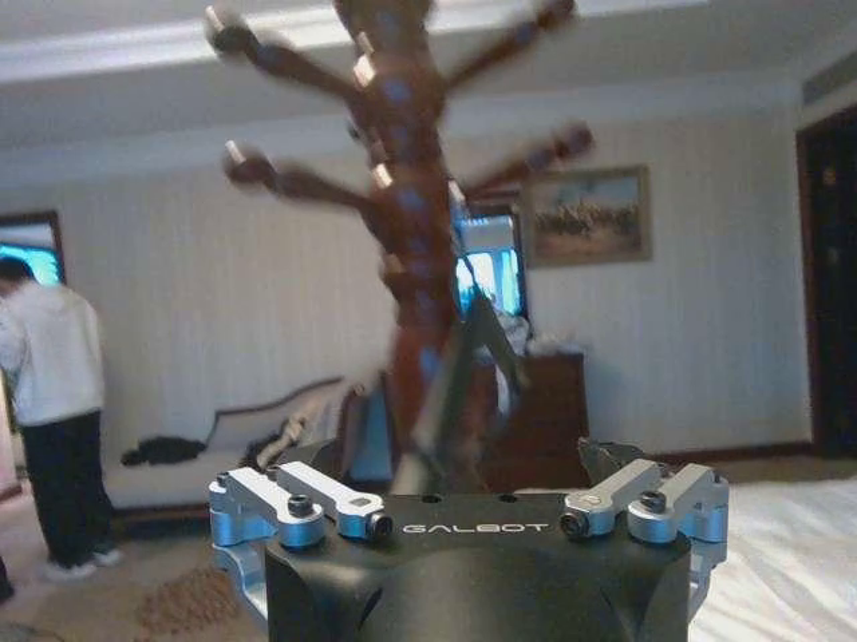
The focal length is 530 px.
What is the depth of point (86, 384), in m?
2.62
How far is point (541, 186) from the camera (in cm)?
341.8
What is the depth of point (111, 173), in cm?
352.9
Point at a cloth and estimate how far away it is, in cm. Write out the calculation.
Pixel: (48, 324)
Edge pixels: (44, 286), (56, 420)
Size in the image = √((56 − 44)² + (420 − 286)²) = 135 px
Real size ≈ 64.6 cm
Depth = focal length × real size ÷ size in the image = 530 × 64.6 ÷ 135 = 253.6 cm
